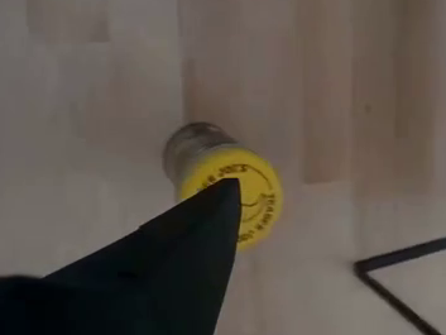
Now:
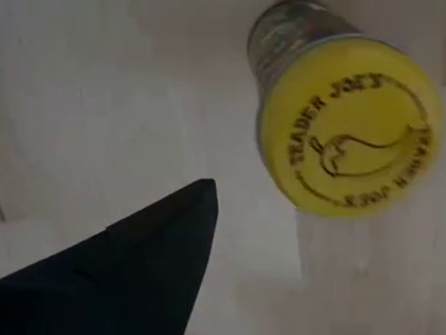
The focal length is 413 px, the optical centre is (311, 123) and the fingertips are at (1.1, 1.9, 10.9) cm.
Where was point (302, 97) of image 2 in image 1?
[203, 176]
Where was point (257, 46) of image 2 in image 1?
[172, 153]
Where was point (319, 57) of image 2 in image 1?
[212, 156]
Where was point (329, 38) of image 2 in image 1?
[219, 146]
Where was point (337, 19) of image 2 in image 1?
[225, 136]
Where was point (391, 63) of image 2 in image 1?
[252, 159]
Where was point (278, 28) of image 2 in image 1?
[188, 141]
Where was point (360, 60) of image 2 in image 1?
[235, 157]
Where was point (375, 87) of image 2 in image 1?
[243, 171]
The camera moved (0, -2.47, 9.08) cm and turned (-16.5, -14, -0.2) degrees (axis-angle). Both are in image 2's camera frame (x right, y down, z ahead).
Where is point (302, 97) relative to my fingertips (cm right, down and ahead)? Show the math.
Match in image 1: (203, 176)
Lens distortion: small
Corrected for the turn = (203, 176) rotated by (16.5, 14, 0.2) degrees = (307, 56)
Disparity in y = 56 - 97 = -41 px
Pixels from centre = 56 - 123 = -67 px
Depth = (focal length * move down - pixels from centre * move ahead) / disparity = (413 * (-2.47) - (-67) * 9.08) / (-41) = (-1020.11 - (-608.36)) / (-41) = -411.75 / (-41) = 10.0 cm
Right of the camera = (x - centre x) * depth / focal length = (302 - 311) * 10.0 / 413 = -0.2 cm
Down from the camera = (y - centre y) * depth / focal length = (97 - 123) * 10.0 / 413 = -0.6 cm
Offset = (right, down, depth) - fingertips = (-0.2, -0.6, 10.0) - (1.1, 1.9, 10.9) = (-1.3, -2.5, -0.9) cm
Would closing now pinch that exact spot? no
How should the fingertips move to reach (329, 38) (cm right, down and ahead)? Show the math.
Match in image 1: (219, 146)
Lens distortion: small
Corrected for the turn = (219, 146) rotated by (16.5, 14, 0.2) degrees = (321, 25)
Disparity in y = 25 - 38 = -13 px
Pixels from centre = 25 - 123 = -98 px
Depth = (focal length * move down - pixels from centre * move ahead) / disparity = (413 * (-2.47) - (-98) * 9.08) / (-13) = (-1020.11 - (-889.84)) / (-13) = -130.27 / (-13) = 10.0 cm
Right of the camera = (x - centre x) * depth / focal length = (329 - 311) * 10.0 / 413 = 0.4 cm
Down from the camera = (y - centre y) * depth / focal length = (38 - 123) * 10.0 / 413 = -2.1 cm
Offset = (right, down, depth) - fingertips = (0.4, -2.1, 10.0) - (1.1, 1.9, 10.9) = (-0.7, -4.0, -0.9) cm
Would closing now pinch that exact spot? no
